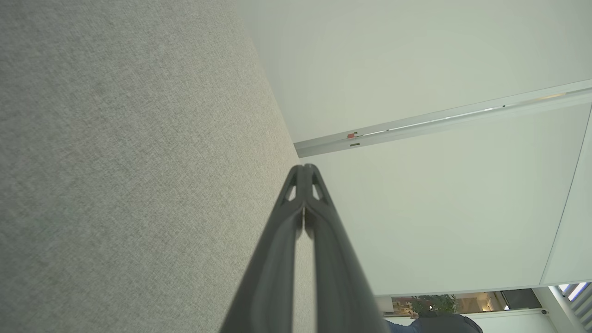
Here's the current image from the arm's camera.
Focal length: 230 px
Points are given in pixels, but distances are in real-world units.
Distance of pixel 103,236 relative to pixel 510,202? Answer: 111.9 cm
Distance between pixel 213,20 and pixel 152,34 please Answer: 11.2 cm
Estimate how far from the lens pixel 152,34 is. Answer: 18.4 cm
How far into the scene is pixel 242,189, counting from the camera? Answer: 26.1 cm
